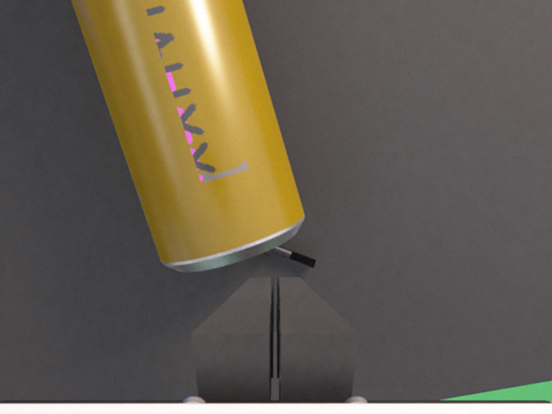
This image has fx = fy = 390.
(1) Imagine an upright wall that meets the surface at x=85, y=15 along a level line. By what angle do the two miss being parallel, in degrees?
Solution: about 44°
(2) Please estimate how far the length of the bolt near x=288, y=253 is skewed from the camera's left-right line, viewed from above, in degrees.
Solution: about 21°
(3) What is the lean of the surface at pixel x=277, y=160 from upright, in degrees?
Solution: about 30°
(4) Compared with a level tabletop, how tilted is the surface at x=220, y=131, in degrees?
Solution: about 22°
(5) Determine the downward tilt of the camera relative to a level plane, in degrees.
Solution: about 83°
